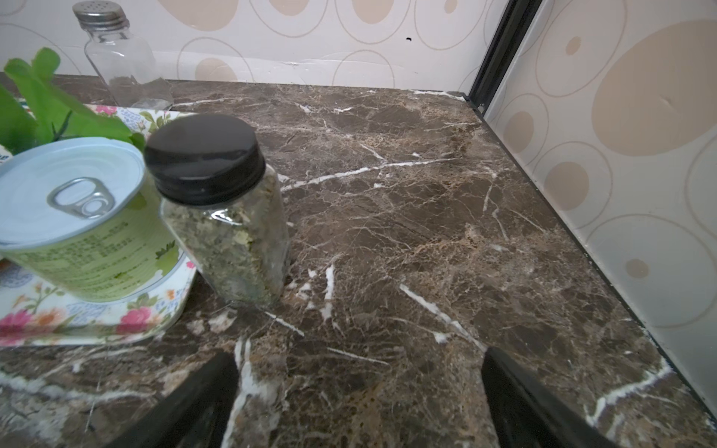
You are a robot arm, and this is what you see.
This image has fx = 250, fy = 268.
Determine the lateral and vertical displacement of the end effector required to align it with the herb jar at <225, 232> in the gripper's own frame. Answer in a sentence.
Shift 5.9 cm left and 3.5 cm up.
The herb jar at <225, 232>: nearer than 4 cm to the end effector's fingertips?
No.
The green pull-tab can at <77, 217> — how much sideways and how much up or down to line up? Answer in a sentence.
Go 13.7 cm left and 3.6 cm up.
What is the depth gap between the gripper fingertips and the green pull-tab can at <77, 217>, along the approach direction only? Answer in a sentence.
I'd say 4.6 cm.
